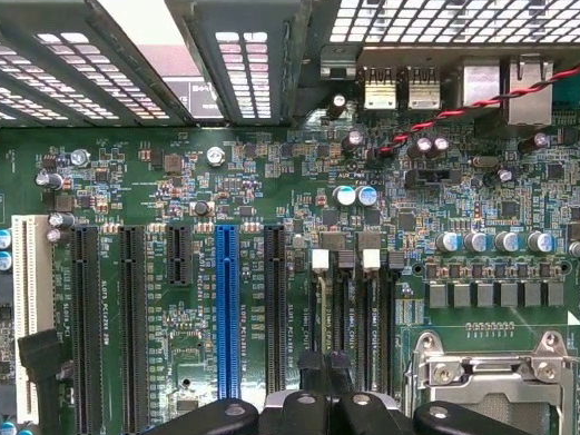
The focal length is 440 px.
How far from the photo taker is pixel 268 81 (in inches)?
5.20

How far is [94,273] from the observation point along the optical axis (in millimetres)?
187

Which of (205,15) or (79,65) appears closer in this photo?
(205,15)

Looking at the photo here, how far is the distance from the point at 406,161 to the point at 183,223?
0.332 ft

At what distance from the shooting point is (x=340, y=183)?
0.632 ft

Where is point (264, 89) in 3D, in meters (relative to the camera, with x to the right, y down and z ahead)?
(-0.008, -0.040, 0.139)

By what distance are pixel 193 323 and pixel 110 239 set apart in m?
0.051

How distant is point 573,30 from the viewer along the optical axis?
0.148 metres

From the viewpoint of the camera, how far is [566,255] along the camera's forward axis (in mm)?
195

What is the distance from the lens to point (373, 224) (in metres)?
0.192

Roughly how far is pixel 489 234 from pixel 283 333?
101 millimetres

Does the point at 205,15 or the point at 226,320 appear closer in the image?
the point at 205,15

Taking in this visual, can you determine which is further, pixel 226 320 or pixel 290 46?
pixel 226 320

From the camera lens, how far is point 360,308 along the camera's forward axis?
0.190 metres

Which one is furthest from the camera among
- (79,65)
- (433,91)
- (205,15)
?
(433,91)

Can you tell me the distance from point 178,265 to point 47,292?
57 millimetres

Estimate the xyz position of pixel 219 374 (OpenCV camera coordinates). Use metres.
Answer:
(-0.030, 0.066, 0.183)

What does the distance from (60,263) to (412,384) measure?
163 millimetres

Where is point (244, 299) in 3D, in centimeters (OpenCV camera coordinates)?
(-2.0, 3.6, 19.1)

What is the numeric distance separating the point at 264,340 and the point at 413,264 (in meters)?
0.074

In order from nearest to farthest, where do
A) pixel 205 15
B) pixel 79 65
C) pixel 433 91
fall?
1. pixel 205 15
2. pixel 79 65
3. pixel 433 91

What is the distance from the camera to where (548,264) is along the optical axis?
0.194 meters

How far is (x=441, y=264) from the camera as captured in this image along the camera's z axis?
0.193m
